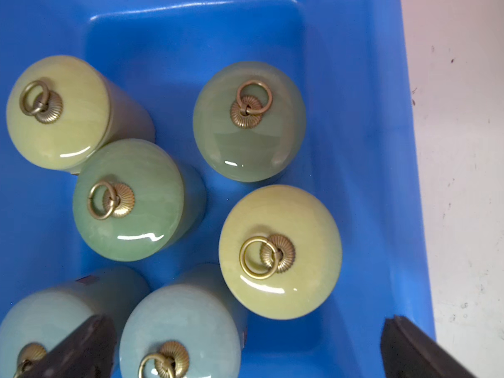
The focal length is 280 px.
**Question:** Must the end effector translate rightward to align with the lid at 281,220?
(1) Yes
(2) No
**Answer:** 1

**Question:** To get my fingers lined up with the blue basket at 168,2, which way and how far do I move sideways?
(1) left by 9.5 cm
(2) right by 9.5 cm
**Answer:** 1

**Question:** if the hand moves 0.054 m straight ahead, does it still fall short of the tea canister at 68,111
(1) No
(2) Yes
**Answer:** 2

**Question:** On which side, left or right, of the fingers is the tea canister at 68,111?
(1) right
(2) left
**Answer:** 2

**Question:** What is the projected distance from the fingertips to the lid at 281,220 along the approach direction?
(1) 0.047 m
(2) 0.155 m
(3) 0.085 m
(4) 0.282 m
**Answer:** 3

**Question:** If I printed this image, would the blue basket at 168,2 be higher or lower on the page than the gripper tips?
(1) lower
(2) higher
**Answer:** 2

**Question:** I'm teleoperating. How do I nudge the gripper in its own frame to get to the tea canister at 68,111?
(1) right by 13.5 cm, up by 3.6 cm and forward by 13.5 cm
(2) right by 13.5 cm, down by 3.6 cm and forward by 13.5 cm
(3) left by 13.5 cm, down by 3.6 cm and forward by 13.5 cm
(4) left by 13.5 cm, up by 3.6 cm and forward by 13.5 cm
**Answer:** 4

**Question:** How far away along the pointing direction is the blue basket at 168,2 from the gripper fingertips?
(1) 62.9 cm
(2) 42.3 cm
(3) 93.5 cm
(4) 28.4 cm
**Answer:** 4

